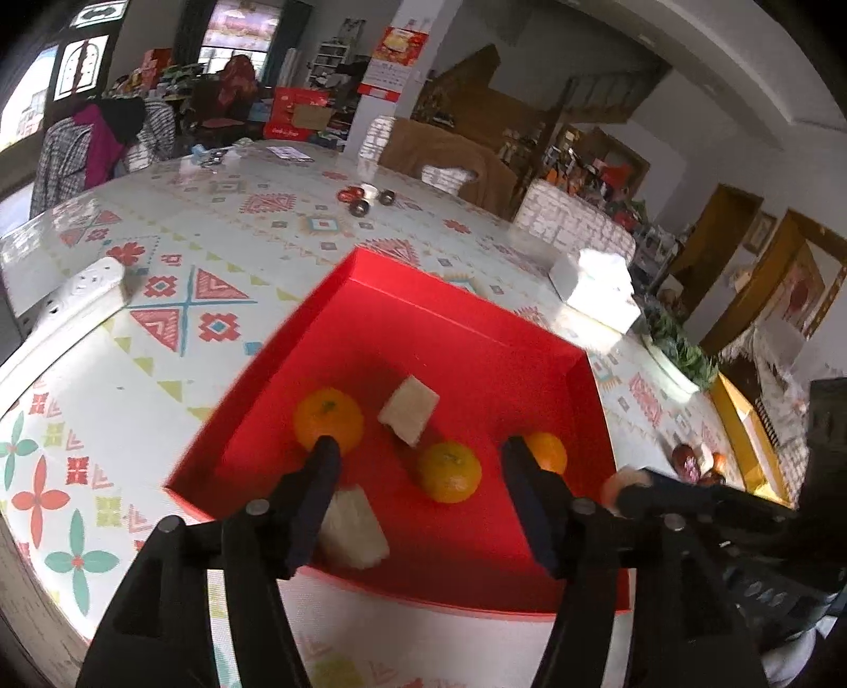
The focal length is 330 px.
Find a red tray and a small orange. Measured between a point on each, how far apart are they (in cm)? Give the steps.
Red tray: at (380, 321), depth ≈ 25.3 cm
Small orange: at (331, 412), depth ≈ 14.5 cm
Offset across the image ≈ 5.4 cm
Depth offset = 25.3 - 14.5 = 10.8 cm
Total distance = √(offset across the image² + depth offset²) = √(5.4² + 10.8²) = 12.1 cm
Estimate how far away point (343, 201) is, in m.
0.424
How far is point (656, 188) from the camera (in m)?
3.226
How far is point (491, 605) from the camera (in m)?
0.128
